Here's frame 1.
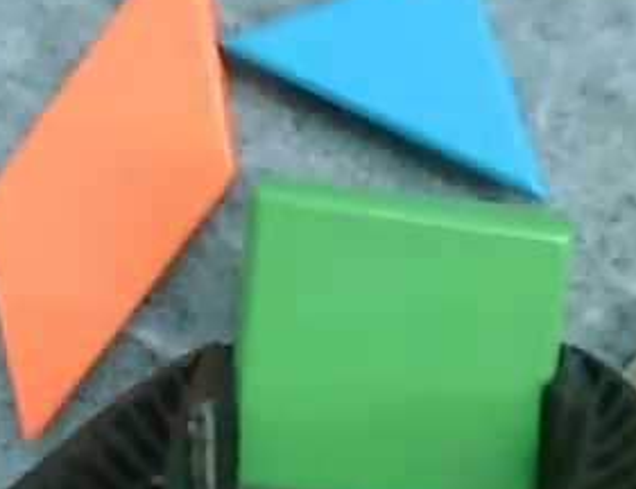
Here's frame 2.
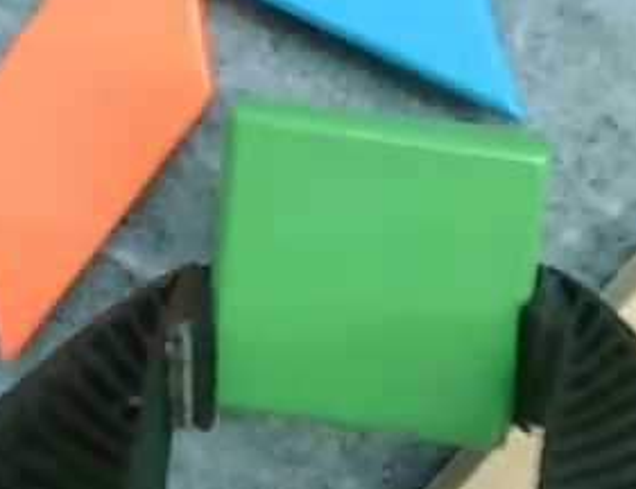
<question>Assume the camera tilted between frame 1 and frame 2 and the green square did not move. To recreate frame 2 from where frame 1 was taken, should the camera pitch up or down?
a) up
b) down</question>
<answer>b</answer>
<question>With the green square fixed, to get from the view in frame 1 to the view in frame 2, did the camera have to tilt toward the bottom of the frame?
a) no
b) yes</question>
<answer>b</answer>
